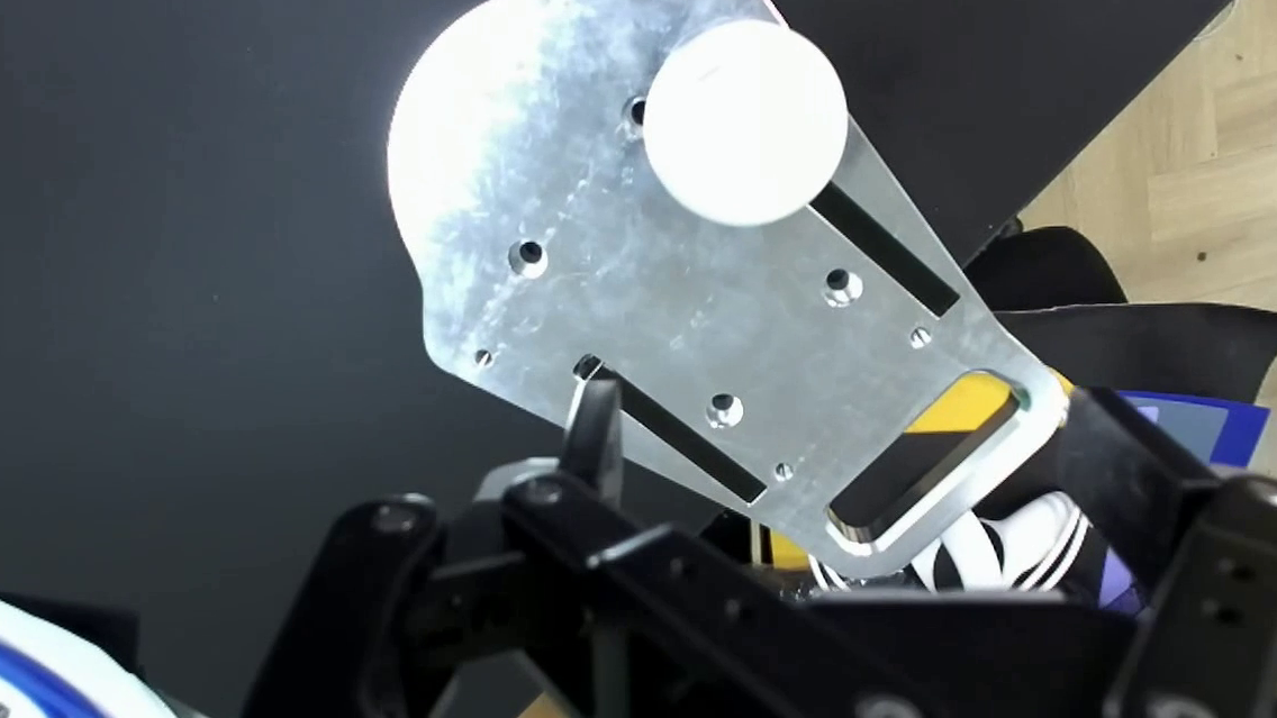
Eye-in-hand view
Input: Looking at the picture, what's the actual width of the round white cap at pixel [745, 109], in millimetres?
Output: 54mm
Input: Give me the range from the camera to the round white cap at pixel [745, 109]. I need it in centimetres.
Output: 20.3cm
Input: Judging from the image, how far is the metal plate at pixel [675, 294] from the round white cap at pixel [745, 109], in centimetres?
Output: 12.7cm
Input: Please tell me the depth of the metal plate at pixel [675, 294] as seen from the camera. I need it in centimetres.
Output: 32.1cm
